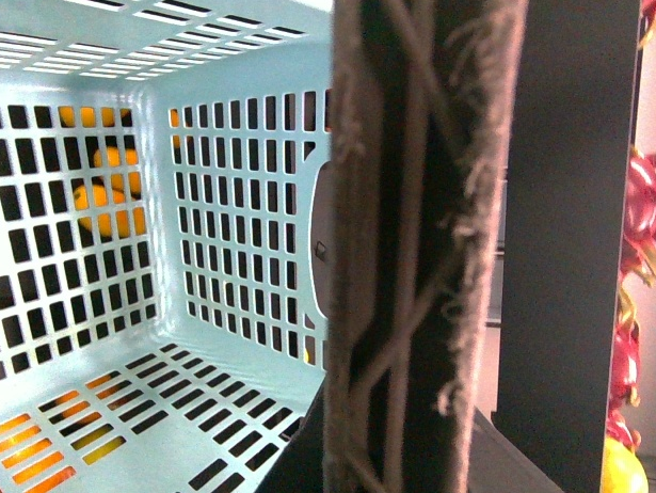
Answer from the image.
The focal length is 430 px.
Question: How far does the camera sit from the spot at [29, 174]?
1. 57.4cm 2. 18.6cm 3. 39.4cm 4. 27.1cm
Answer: 4. 27.1cm

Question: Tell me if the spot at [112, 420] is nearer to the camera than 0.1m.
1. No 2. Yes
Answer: 1. No

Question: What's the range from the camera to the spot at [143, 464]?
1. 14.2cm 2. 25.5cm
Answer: 2. 25.5cm

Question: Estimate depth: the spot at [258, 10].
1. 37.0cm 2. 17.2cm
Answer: 2. 17.2cm

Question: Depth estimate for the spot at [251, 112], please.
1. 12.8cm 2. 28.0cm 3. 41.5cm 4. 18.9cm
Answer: 2. 28.0cm

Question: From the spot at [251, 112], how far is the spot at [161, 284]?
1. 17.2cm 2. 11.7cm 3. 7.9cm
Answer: 1. 17.2cm

